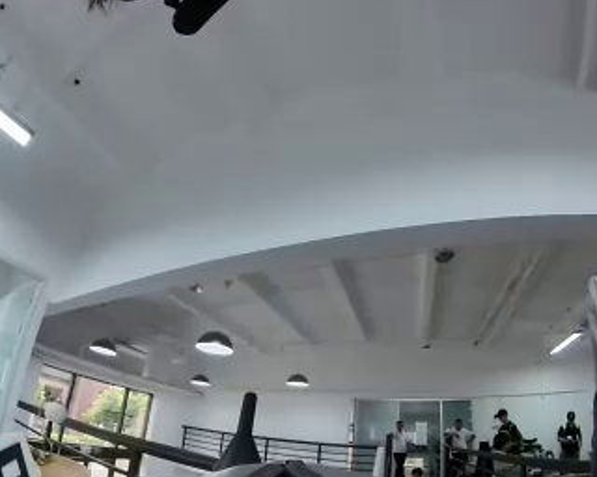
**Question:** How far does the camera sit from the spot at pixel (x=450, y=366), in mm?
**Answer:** 4666

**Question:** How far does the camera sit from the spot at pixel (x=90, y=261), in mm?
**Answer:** 2475

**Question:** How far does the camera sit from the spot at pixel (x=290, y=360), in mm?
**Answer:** 5666

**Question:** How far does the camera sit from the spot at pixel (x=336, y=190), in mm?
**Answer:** 1690

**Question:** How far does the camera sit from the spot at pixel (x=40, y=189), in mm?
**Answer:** 2747

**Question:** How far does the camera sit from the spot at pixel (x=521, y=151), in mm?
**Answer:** 1432

